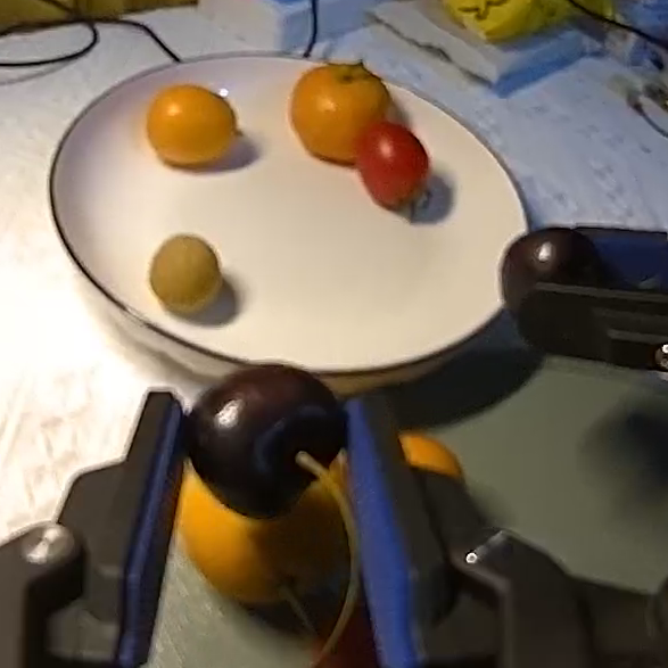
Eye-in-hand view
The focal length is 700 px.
In the camera's image, would moving the small orange at (337, 100) straight to the left head it toward the small round yellow-green fruit at (186, 270)?

yes

Starting a slow upward pan at the bottom of the picture, which would a viewer see before the other: the small round yellow-green fruit at (186, 270) or the dark cherry at (267, 413)?

the dark cherry

Which direction, right or left, is a sideways-moving arm going if it passes over the small round yellow-green fruit at (186, 270) before the small orange at (337, 100)?

right

If the dark cherry at (267, 413) and the small round yellow-green fruit at (186, 270) swapped places, would the dark cherry at (267, 413) end up closer to the camera than it is now?

no

